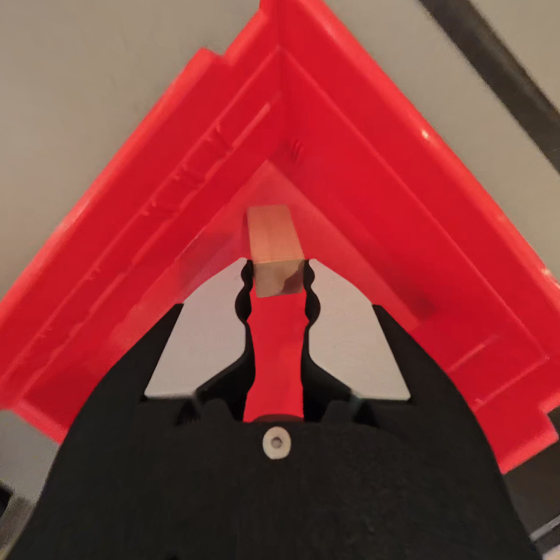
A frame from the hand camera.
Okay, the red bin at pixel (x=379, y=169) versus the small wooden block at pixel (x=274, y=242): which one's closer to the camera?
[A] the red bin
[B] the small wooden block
[A]
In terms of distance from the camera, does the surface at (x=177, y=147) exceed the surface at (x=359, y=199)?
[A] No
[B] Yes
[A]
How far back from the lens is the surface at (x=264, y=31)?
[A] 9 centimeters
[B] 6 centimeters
[A]
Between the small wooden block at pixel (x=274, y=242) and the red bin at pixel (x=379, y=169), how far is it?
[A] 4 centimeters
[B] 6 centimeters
[B]
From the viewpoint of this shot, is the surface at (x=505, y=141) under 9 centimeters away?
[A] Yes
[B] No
[B]
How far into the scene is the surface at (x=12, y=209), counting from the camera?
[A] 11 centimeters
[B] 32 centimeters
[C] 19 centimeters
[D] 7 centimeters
[C]
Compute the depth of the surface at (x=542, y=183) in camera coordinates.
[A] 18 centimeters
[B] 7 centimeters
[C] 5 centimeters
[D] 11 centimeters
[A]
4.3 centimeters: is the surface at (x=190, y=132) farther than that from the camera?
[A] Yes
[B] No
[A]
